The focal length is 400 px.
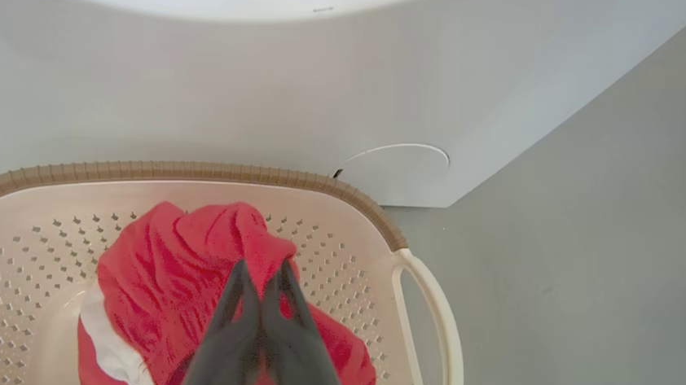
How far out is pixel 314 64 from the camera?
227 mm

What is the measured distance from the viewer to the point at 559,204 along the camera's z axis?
1.778 ft

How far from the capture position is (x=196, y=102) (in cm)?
23.5

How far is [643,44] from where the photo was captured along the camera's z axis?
0.869ft

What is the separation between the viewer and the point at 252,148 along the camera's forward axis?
29.3 cm

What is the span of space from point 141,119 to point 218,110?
5.0cm

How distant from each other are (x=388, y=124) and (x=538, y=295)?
29.0 centimetres

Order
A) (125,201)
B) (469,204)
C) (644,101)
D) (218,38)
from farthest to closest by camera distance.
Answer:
1. (644,101)
2. (469,204)
3. (125,201)
4. (218,38)

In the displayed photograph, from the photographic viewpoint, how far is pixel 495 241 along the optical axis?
480mm

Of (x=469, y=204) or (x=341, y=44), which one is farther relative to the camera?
(x=469, y=204)

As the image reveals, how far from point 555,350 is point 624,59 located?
298mm

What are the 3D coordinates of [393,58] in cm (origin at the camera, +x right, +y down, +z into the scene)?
(2.7, -7.6, 23.5)

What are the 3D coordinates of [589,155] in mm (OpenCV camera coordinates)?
(332, -51, 606)

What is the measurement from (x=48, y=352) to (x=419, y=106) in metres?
0.333

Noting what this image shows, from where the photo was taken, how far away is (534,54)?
256mm

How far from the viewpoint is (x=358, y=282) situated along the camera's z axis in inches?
11.63

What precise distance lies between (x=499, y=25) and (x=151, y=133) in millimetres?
215

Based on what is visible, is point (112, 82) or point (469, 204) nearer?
point (112, 82)

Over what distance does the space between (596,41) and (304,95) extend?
172 millimetres

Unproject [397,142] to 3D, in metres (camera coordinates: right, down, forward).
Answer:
(0.040, -0.038, 0.323)

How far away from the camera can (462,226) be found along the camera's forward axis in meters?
0.473

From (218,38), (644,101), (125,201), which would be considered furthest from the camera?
(644,101)

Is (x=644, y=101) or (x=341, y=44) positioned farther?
(x=644, y=101)
